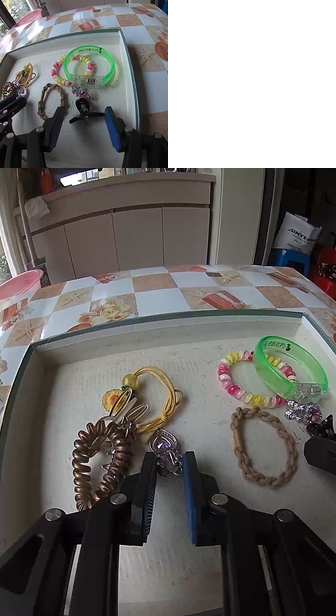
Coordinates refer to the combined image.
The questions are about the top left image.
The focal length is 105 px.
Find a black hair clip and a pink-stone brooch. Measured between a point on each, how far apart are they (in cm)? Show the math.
Black hair clip: pixel (84, 111), depth: about 12.0 cm
Pink-stone brooch: pixel (81, 93), depth: about 13.7 cm
Difference in the image plane: about 2.1 cm
Depth difference = 13.7 - 12.0 = 1.7 cm
Distance = sqrt(difference in the image plane^2 + depth difference^2) = sqrt(2.1^2 + 1.7^2) = 2.7 cm
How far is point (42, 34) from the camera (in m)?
0.277
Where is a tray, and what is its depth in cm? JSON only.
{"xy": [130, 69], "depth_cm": 11.9}
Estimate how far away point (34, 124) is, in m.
0.143
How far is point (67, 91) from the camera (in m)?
0.156
